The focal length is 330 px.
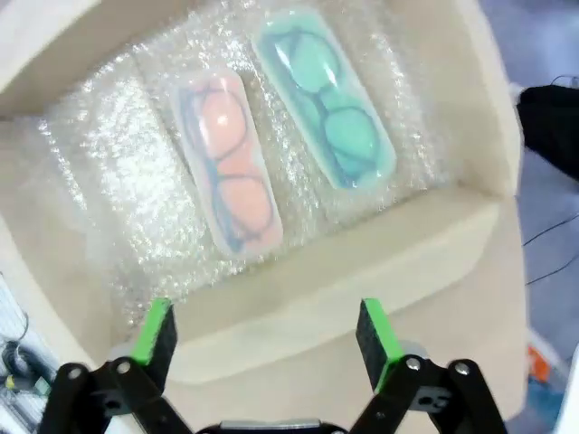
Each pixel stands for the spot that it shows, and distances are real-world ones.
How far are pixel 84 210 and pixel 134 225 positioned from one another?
0.188 ft

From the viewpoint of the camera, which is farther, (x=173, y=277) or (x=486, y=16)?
(x=486, y=16)

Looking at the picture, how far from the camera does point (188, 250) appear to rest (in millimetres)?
302

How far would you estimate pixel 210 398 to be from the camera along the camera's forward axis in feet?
1.211

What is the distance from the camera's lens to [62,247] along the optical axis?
24.6cm

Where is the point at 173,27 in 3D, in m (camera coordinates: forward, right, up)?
(0.240, -0.103, 0.172)

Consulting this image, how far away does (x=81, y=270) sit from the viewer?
25.9 centimetres

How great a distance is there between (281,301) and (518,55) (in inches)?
58.21

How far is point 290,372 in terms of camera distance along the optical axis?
35.6cm

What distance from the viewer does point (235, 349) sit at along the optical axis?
258mm

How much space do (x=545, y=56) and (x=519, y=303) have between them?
1.397m

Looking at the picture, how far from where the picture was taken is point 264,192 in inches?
11.33

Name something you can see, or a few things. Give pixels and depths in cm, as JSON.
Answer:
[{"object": "mint case", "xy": [326, 99], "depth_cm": 24.3}, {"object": "pink case", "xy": [226, 163], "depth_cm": 27.9}]

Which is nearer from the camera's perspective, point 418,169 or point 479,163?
point 479,163

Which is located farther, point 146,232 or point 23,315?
point 23,315

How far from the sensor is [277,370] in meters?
0.355

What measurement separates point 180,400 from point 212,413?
46 mm

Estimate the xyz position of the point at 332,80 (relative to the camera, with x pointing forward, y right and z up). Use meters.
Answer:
(0.240, 0.034, 0.113)
